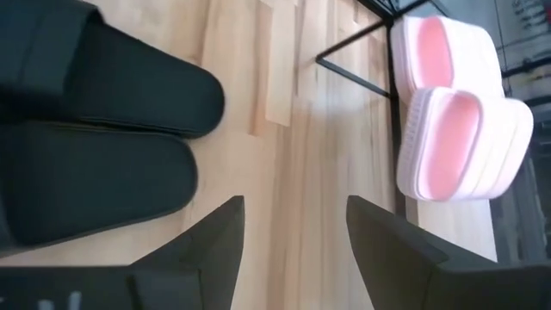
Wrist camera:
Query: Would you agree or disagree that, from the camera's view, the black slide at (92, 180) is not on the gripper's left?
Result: Disagree
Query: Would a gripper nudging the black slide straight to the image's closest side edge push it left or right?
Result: Left
